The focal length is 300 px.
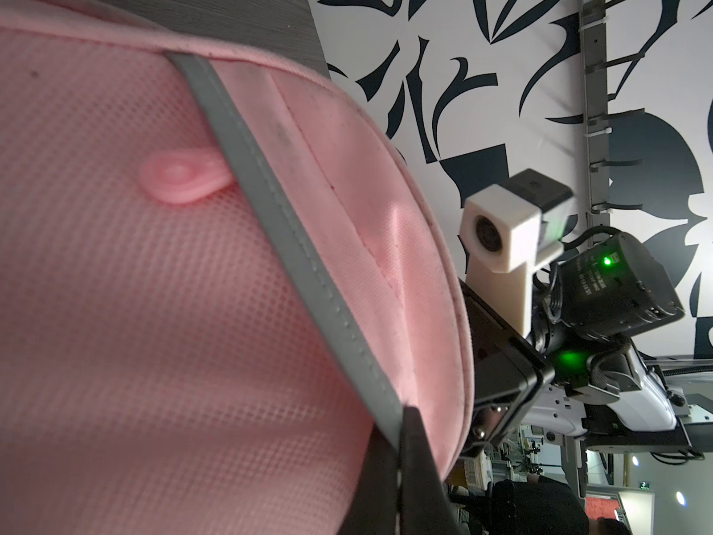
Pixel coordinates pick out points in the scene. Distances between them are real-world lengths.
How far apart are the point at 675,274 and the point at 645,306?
1.906 ft

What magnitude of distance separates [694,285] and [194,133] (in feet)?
2.77

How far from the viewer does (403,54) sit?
556mm

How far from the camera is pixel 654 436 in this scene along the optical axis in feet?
1.09

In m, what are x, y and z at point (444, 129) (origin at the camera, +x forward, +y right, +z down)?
(0.584, 0.182, -0.263)

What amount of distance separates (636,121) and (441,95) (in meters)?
0.34

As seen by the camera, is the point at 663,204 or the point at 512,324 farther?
the point at 663,204

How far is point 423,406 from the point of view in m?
0.11

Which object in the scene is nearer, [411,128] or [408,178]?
[408,178]

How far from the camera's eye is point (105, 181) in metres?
0.07

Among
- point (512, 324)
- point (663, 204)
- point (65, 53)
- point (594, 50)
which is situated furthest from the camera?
point (663, 204)

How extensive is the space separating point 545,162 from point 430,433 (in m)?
0.60

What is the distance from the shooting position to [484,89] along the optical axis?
1.726ft

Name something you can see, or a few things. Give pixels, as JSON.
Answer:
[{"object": "smooth grey strip", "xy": [291, 240]}]

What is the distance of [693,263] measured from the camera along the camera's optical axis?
1.651 ft

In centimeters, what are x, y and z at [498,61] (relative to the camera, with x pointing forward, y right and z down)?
(50.0, 25.9, -34.9)

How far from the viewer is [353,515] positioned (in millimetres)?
59

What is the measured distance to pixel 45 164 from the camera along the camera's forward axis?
2.72 inches
